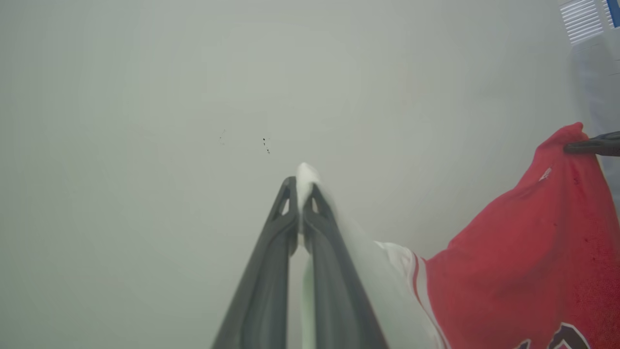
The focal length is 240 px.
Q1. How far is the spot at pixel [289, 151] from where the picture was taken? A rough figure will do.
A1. Looks like 53 cm.

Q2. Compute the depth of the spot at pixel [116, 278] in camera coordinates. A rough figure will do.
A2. I'd estimate 44 cm.

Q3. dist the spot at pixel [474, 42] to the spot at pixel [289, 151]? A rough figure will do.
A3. About 58 cm, straight-line.

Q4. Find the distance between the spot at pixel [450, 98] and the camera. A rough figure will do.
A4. Estimated at 62 cm.

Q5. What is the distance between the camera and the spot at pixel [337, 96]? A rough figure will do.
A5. 57 cm from the camera.

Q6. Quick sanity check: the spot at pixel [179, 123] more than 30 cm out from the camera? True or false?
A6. True.

